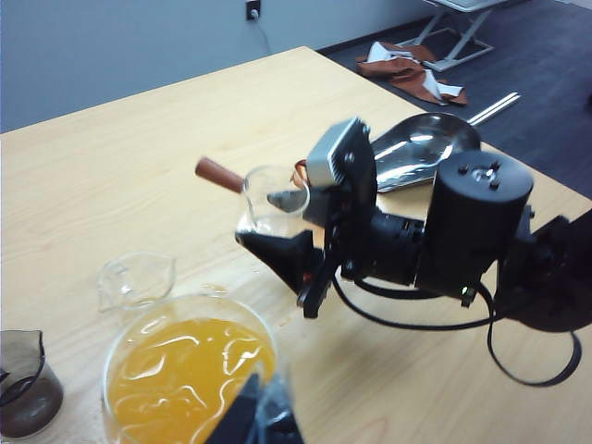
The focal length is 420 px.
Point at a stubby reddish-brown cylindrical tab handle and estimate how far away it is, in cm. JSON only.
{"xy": [208, 170], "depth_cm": 36.0}
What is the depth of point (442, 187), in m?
0.280
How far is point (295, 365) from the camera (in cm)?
37.6
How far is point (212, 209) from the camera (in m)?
0.505
